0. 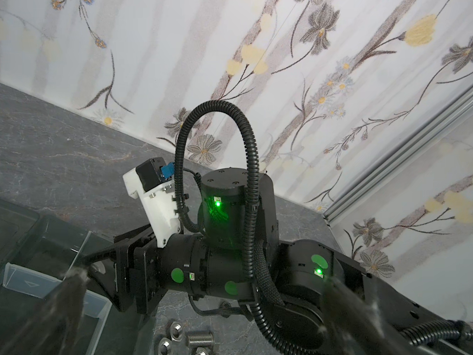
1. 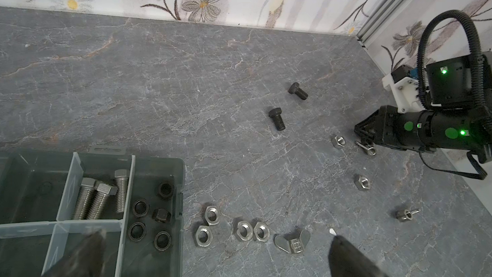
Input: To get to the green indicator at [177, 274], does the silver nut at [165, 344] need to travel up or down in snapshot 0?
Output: Up.
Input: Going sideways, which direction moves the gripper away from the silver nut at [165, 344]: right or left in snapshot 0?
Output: Right.
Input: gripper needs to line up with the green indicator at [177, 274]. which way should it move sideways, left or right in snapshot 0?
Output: Left.
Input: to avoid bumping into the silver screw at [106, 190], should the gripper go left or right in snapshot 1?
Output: Right.
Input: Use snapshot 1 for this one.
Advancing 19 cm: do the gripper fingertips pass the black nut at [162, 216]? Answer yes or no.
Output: Yes.
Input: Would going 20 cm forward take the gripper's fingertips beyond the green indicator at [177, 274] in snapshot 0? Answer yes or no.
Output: Yes.
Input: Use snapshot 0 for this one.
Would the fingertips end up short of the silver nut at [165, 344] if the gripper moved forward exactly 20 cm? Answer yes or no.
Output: No.
